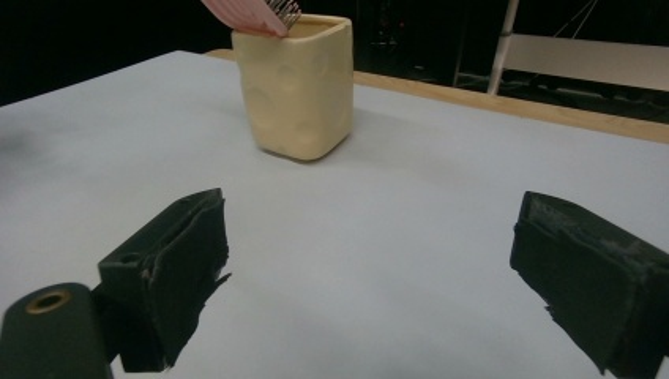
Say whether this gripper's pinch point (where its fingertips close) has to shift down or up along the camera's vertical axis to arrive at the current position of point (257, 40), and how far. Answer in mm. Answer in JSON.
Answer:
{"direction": "up", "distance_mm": 121}

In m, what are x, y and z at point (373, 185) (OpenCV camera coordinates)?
(0.033, -0.003, 0.289)

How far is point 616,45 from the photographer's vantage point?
1294 millimetres

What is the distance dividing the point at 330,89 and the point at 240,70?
0.256ft

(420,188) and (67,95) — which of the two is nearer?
(420,188)

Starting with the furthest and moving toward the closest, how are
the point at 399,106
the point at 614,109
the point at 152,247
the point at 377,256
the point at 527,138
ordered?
the point at 614,109
the point at 399,106
the point at 527,138
the point at 377,256
the point at 152,247

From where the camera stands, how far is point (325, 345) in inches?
7.18

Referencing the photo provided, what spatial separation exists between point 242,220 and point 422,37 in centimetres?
184.6

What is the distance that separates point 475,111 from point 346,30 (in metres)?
0.189

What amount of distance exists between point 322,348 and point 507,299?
0.110 metres

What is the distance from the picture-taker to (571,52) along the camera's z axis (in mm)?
1383

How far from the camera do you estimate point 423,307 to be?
19.8cm

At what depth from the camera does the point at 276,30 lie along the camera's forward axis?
0.819 ft

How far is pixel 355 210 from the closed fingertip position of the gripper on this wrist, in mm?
153

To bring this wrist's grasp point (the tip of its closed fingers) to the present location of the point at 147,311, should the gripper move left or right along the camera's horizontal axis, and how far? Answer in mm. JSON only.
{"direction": "left", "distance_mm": 42}

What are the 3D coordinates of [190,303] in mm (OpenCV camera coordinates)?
(-30, 24, 72)

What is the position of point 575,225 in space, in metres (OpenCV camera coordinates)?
(0.050, 0.007, 0.071)

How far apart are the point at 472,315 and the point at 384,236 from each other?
7.6 centimetres

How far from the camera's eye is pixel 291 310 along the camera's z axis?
200mm

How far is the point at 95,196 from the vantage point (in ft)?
0.968

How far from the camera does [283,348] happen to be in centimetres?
18.3

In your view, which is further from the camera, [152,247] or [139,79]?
[139,79]

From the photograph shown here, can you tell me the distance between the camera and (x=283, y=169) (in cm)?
31.5

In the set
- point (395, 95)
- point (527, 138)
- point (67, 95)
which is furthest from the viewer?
point (67, 95)

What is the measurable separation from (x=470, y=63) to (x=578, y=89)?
26.48 inches

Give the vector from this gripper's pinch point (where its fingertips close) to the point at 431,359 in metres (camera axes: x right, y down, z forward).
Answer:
(0.041, 0.080, 0.062)

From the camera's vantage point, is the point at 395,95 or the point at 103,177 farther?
the point at 395,95
